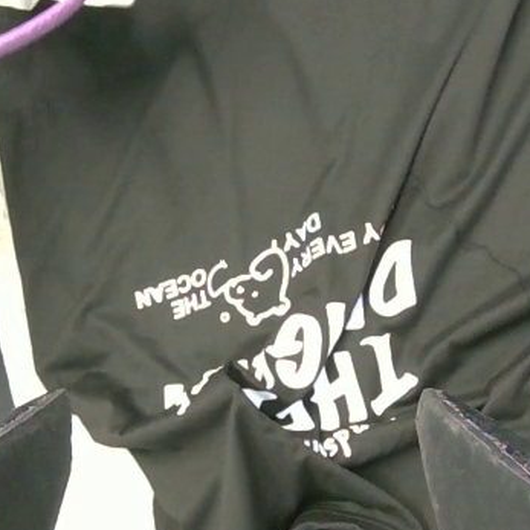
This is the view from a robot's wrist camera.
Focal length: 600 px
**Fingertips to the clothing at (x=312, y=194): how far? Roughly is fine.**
11 in

